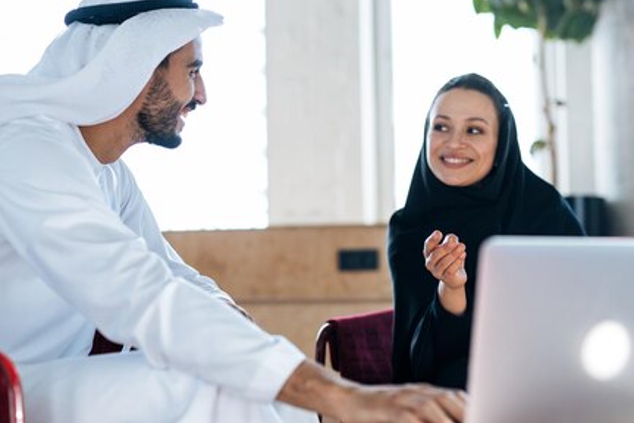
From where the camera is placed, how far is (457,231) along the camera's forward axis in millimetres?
3303

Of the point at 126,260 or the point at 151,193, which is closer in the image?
the point at 126,260

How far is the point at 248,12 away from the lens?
232 inches

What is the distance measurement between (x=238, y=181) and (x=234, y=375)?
3.84m

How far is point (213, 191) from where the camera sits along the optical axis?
235 inches

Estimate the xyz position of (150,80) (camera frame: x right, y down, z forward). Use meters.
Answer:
(-0.33, -0.26, 2.69)

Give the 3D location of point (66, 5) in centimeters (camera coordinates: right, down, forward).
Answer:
(-112, -92, 604)

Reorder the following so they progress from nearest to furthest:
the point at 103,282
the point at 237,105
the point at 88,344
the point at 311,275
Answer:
the point at 103,282, the point at 88,344, the point at 311,275, the point at 237,105

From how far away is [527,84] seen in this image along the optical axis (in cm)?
595

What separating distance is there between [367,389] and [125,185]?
4.47 feet

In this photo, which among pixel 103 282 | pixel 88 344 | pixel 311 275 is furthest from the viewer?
pixel 311 275

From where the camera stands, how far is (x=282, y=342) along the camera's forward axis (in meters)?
2.11

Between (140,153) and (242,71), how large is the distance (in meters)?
0.60

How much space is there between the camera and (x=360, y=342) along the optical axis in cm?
334

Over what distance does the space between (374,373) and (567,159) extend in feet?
9.17

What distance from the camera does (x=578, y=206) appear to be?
5.52m

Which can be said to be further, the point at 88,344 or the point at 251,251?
the point at 251,251

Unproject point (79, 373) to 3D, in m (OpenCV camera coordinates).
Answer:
(-0.40, 0.28, 2.29)

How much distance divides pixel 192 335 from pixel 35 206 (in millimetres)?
363

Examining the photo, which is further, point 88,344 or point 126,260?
point 88,344

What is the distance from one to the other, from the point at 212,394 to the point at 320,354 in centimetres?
98

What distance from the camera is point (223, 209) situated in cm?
597

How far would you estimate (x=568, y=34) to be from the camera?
5.54m
